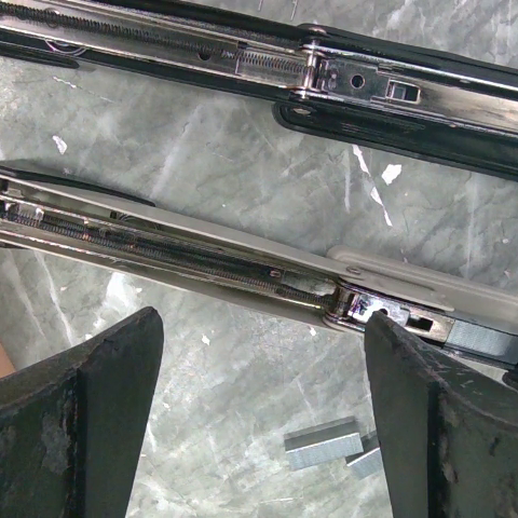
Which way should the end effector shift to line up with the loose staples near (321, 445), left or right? right
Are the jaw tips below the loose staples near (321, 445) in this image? no
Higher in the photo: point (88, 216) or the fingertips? point (88, 216)
